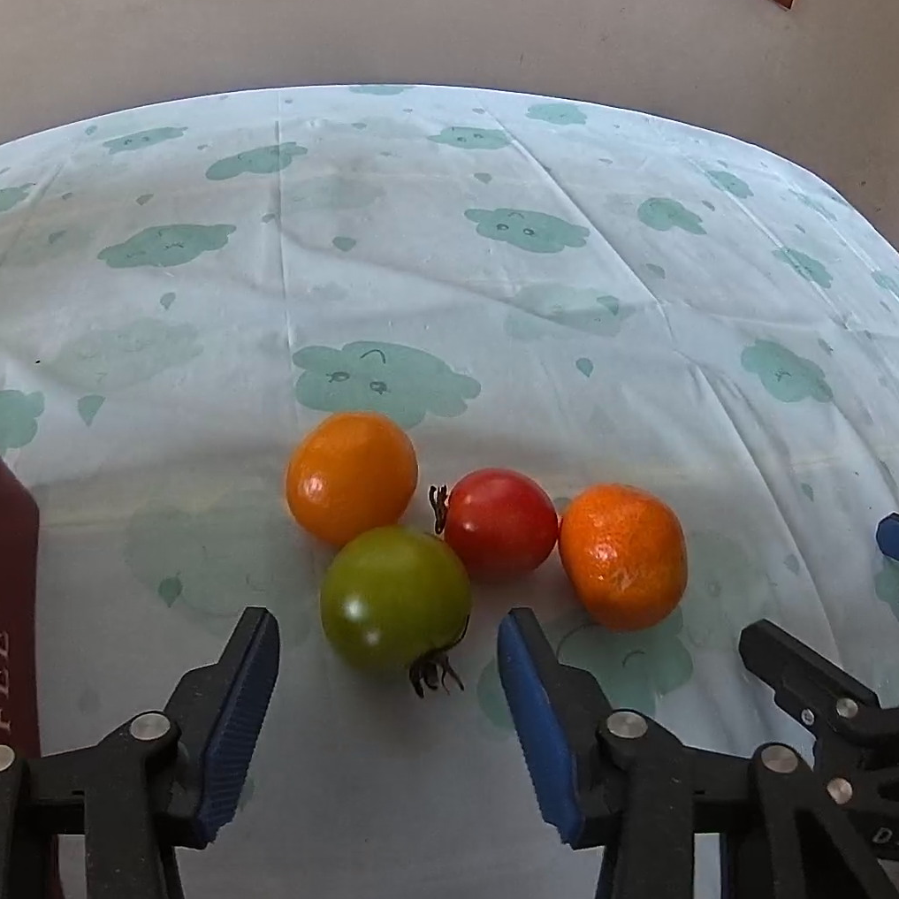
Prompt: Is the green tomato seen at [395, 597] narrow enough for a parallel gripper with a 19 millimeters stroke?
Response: no

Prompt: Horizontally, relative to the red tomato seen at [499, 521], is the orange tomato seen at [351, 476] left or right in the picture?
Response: left

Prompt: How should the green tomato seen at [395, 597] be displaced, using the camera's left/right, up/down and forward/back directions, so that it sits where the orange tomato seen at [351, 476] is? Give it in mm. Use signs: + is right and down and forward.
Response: [-11, -26, 21]

